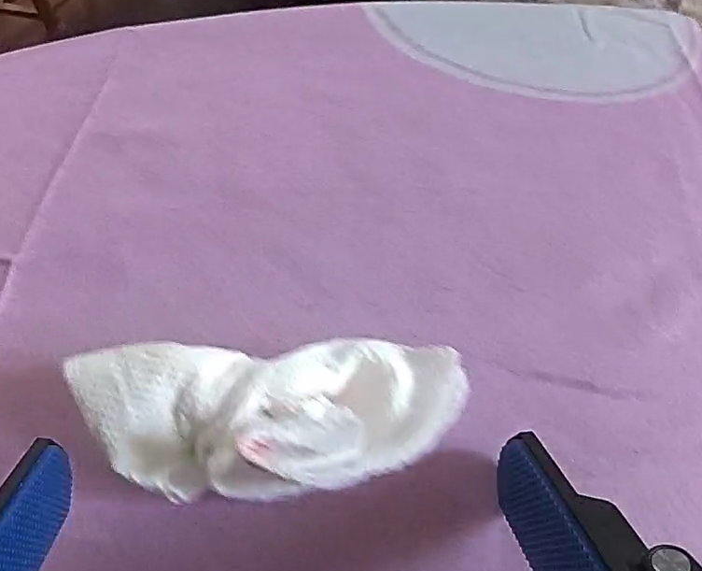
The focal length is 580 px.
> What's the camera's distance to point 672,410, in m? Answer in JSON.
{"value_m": 0.122}
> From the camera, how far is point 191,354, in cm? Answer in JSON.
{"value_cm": 11.1}
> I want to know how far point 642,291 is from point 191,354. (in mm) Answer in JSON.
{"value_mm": 115}
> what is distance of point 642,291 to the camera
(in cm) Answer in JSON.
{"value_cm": 14.1}
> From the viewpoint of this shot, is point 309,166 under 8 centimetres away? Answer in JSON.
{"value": false}
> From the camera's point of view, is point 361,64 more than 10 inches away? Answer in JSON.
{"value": false}
